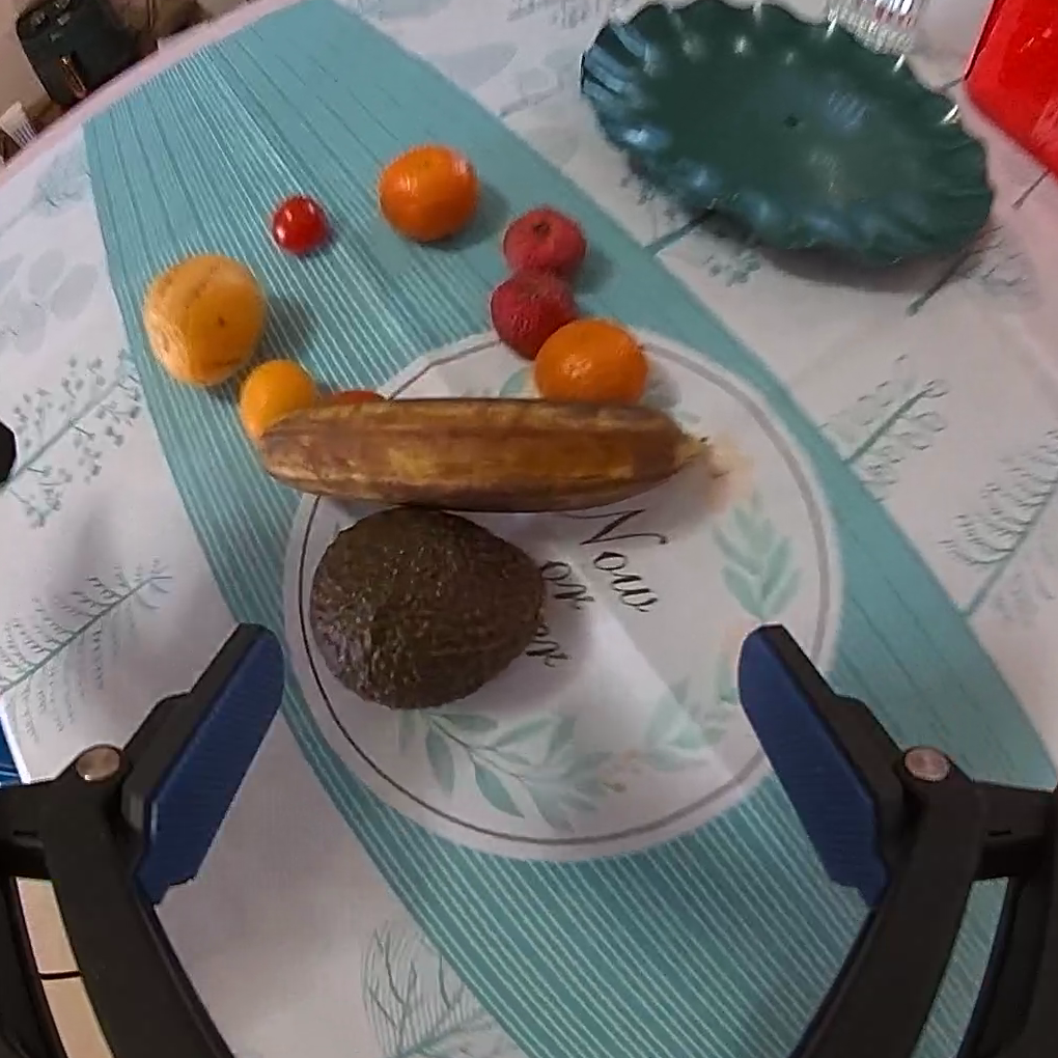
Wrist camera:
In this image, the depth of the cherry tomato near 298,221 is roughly 11 inches.
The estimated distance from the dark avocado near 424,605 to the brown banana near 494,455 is 2 inches.
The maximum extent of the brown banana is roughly 5 inches.
